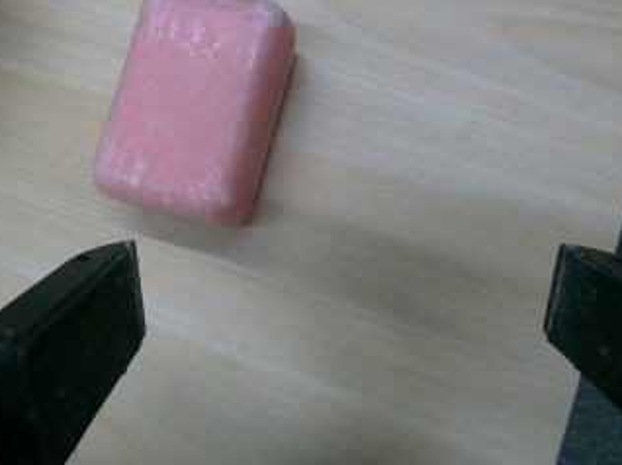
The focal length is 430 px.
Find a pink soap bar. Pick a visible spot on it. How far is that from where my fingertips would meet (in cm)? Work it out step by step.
Where the fingertips would meet: pixel (340, 255), depth: about 11.2 cm
Pink soap bar: pixel (180, 155), depth: about 13.7 cm
Ahead = object depth - fingertip depth = 13.7 - 11.2 = 2.5 cm
Right of the fingertips: about -4.9 cm
Down from the fingertips: about -3.1 cm
Straight-line distance = sqrt(ahead^2 + right^2 + down^2) = sqrt(2.5^2 + (-4.9)^2 + (-3.1)^2) = 6.3 cm
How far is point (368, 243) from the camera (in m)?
0.153
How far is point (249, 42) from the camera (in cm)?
13.8
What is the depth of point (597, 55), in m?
0.147
